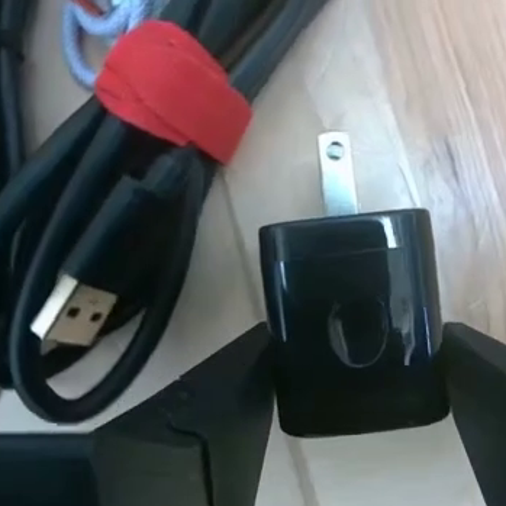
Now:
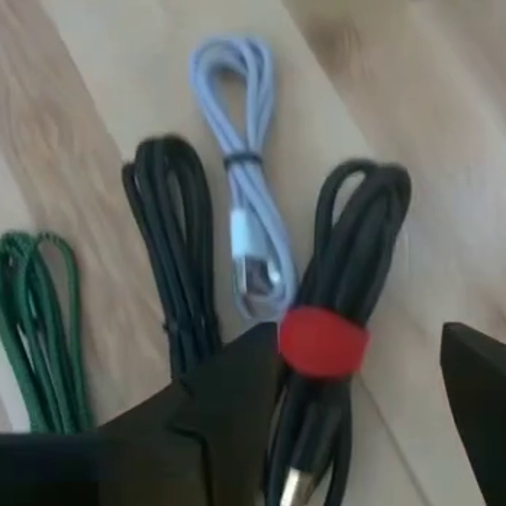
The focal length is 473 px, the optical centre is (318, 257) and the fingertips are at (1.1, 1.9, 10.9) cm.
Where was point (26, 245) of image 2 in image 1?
out of view
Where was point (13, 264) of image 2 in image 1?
out of view
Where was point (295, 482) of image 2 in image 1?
[66, 295]
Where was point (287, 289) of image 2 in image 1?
[134, 13]
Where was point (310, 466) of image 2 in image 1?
[106, 282]
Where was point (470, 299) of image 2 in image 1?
[411, 118]
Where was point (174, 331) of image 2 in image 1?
out of view
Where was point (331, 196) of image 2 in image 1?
out of view
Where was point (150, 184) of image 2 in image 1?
out of view
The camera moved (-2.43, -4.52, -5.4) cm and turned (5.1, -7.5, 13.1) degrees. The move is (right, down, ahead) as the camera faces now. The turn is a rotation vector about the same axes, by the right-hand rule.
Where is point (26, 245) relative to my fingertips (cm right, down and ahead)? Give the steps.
Match in image 1: out of view, so can't triangulate
Estimated depth ~ 18.3 cm
Right of the camera = (x - centre x) * depth / focal length = (26 - 318) * 18.3 / 473 = -11.3 cm
Down from the camera = (y - centre y) * depth / focal length = (245 - 257) * 18.3 / 473 = -0.5 cm
From the fingertips = (right, down, depth) - fingertips = (-11.3, -0.5, 18.3) - (1.1, 1.9, 10.9) = (-12.4, -2.4, 7.4) cm
Between the fingers? no
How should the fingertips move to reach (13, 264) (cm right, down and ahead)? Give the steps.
Match in image 1: out of view, so can't triangulate
Estimated depth ~ 18.5 cm
Right of the camera = (x - centre x) * depth / focal length = (13 - 318) * 18.5 / 473 = -11.9 cm
Down from the camera = (y - centre y) * depth / focal length = (264 - 257) * 18.5 / 473 = 0.3 cm
From the fingertips = (right, down, depth) - fingertips = (-11.9, 0.3, 18.5) - (1.1, 1.9, 10.9) = (-13.0, -1.6, 7.6) cm
Between the fingers? no
